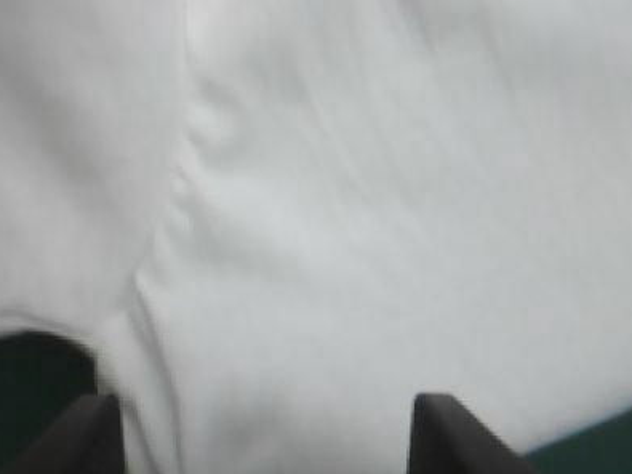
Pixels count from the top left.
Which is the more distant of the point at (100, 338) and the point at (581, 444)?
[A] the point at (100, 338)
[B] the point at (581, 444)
B
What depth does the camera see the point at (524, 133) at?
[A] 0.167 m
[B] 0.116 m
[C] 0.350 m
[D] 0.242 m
A
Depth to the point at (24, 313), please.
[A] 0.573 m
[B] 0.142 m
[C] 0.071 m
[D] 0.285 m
B
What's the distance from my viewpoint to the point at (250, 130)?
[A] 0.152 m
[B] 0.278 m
A
